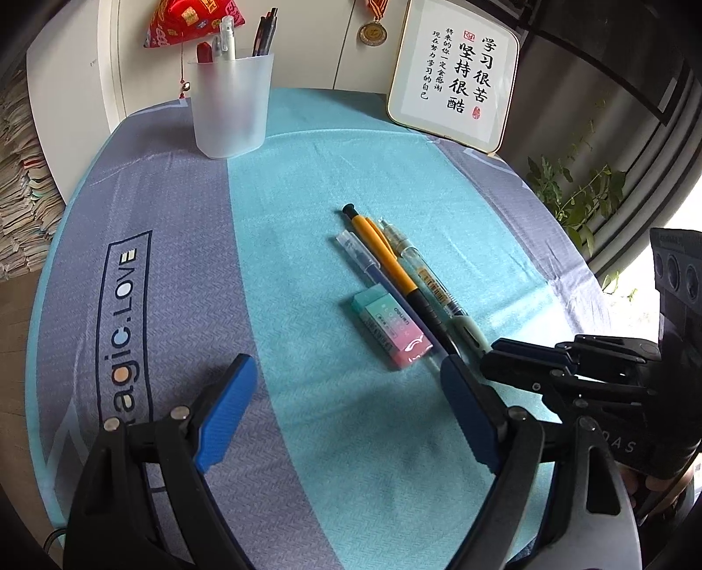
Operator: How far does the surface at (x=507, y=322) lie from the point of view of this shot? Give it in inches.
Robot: 6.8 in
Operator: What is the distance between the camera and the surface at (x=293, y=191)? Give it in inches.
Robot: 7.7 in
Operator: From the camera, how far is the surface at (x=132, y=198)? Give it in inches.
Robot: 6.2 in
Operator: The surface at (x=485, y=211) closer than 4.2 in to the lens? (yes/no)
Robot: No
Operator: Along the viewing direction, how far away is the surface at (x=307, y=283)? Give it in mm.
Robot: 156 mm
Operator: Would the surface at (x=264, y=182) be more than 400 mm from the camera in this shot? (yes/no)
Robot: No
